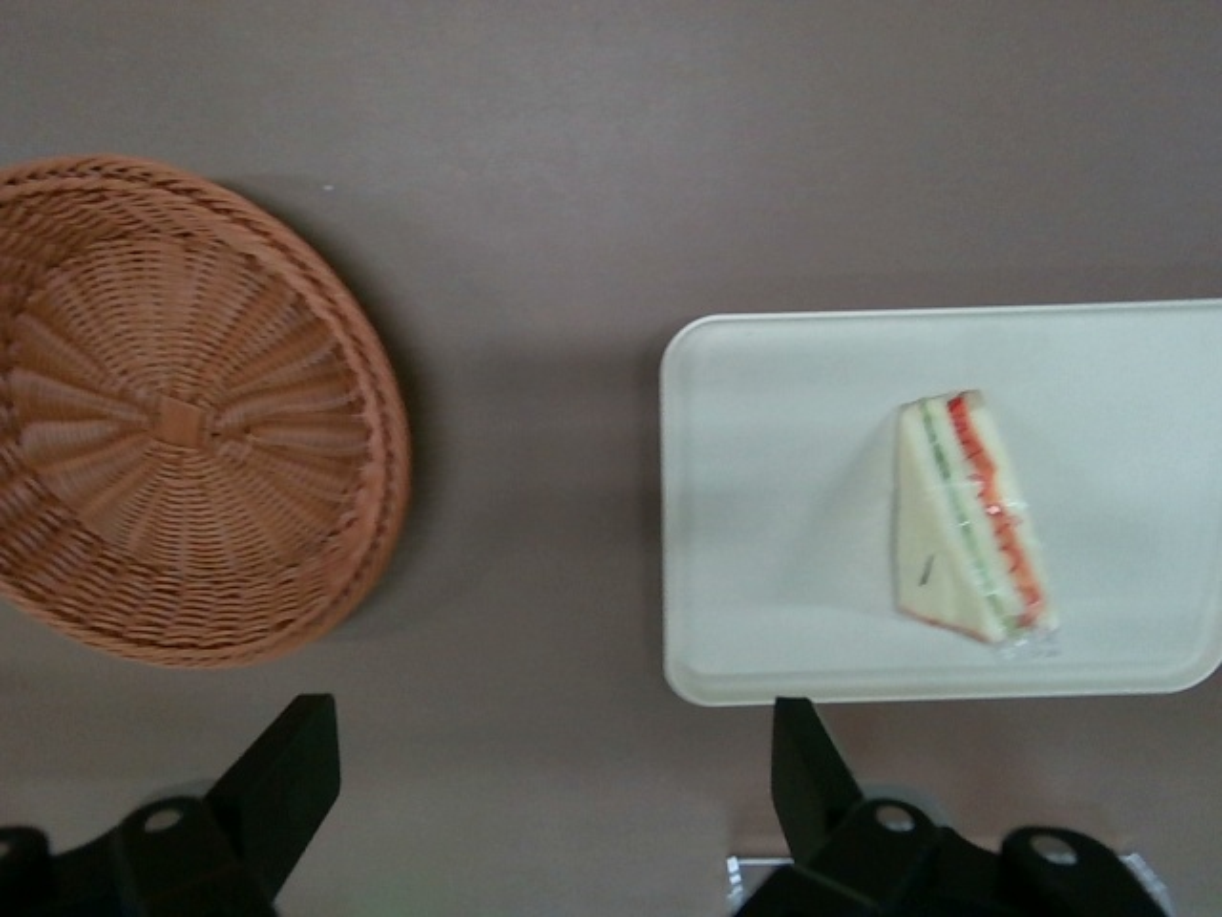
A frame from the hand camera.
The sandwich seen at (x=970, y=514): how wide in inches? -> 3.3 inches
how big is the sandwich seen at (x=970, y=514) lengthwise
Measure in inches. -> 5.7 inches
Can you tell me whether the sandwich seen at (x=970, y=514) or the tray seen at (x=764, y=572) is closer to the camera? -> the sandwich
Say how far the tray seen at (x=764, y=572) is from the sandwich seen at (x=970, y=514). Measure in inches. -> 5.2 inches
